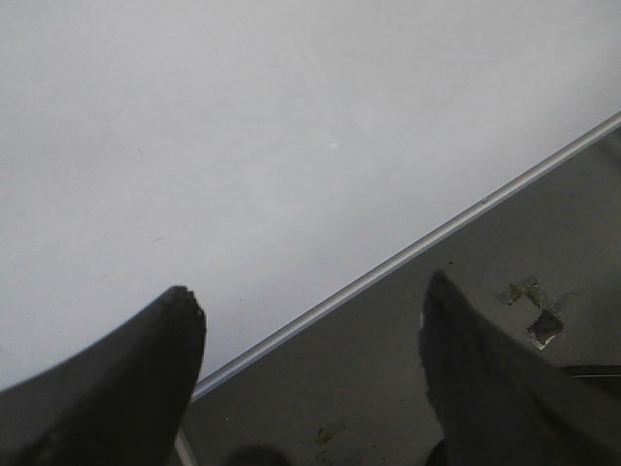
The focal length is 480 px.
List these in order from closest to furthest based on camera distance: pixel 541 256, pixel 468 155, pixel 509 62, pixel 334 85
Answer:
pixel 334 85 → pixel 509 62 → pixel 468 155 → pixel 541 256

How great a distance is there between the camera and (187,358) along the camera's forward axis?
10.7 centimetres

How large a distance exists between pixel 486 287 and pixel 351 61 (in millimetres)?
827

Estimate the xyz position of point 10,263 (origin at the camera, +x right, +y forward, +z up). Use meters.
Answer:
(-0.197, 0.323, -0.020)

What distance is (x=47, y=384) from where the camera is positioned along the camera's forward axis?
71mm

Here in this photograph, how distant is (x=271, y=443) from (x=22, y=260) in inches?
30.43

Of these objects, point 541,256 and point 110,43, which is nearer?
point 110,43

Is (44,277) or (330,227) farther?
(330,227)

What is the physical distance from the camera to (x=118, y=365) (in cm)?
7.7

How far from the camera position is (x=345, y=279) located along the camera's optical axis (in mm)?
459

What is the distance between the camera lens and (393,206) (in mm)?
430

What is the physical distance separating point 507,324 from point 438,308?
40.20 inches

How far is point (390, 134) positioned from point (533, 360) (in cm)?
32.2

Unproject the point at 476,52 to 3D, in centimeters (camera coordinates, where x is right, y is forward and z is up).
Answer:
(12.9, 37.4, 14.0)

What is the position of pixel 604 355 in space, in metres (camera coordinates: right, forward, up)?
(0.596, 1.002, -0.246)

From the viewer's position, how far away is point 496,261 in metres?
1.06

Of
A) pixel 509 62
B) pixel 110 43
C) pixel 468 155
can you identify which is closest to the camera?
pixel 110 43

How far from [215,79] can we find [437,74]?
173mm

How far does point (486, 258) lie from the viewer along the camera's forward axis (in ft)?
3.50

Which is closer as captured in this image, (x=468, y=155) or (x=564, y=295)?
(x=468, y=155)

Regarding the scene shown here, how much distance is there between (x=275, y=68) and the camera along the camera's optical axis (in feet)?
1.06

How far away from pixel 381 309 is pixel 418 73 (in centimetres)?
72.2

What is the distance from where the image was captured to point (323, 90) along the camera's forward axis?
0.34 meters
